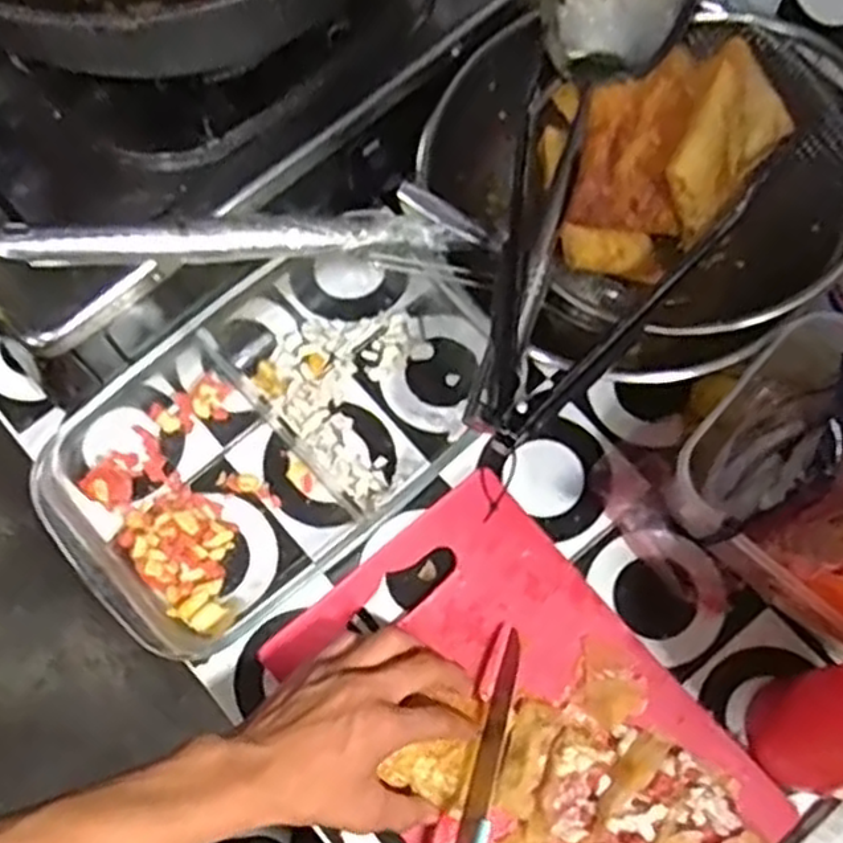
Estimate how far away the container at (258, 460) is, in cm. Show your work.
Edge pixels: (90, 591), (463, 292)
Actual size ≈ 30.2 cm
Size in the image = √((463 − 90)² + (591 − 292)²) = 478 px
Focal length ≈ 860 px
Depth = focal length × actual size ÷ size in the image = 860 × 30.2 ÷ 478 = 54.3 cm
